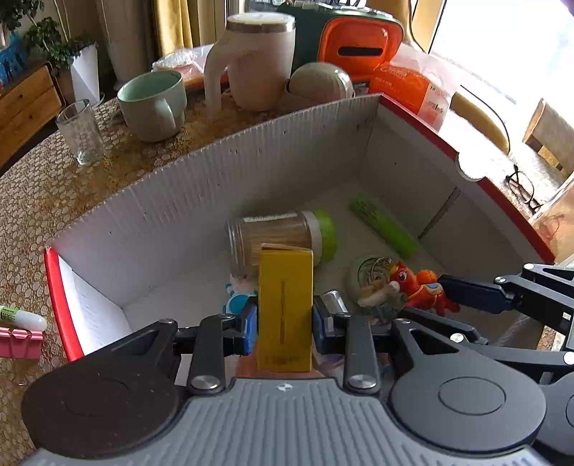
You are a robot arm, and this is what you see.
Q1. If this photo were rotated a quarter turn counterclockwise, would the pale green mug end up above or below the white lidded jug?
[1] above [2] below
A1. 2

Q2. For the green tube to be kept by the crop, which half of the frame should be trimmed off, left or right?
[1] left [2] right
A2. 1

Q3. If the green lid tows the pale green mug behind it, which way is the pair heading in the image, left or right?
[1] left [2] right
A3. 2

